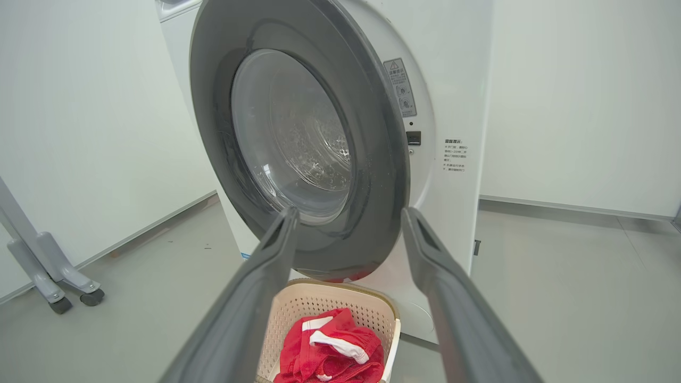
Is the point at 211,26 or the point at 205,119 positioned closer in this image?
the point at 211,26

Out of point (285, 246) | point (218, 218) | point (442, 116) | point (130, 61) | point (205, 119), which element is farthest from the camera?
point (218, 218)

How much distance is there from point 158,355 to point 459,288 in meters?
0.813

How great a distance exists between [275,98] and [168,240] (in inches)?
39.61

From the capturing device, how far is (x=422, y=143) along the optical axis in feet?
1.190

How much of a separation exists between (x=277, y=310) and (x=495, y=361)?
1.908 ft

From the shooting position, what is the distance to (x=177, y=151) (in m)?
1.173

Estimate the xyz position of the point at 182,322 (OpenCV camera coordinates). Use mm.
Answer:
(-419, 361, 703)

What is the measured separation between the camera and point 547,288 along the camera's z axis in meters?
0.634

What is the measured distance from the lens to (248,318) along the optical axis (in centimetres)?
6.1

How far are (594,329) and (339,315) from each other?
542 mm

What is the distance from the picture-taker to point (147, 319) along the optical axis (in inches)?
28.75

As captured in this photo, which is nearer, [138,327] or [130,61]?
[138,327]

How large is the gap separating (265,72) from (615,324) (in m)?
0.850

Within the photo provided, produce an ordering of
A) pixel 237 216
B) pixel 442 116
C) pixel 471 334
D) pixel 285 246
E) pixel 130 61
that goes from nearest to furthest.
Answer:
pixel 471 334 → pixel 285 246 → pixel 442 116 → pixel 237 216 → pixel 130 61

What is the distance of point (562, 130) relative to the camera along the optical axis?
0.755 metres

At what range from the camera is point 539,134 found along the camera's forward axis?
790 millimetres

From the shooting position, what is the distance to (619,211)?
776mm

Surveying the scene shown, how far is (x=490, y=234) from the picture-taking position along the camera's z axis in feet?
2.799

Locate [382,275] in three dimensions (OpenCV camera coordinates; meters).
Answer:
(0.087, 0.163, 0.497)

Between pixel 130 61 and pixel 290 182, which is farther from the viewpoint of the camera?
pixel 130 61

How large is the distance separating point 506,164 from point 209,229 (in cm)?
119.5

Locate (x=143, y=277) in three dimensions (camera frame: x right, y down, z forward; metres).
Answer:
(-0.679, 0.308, 0.909)
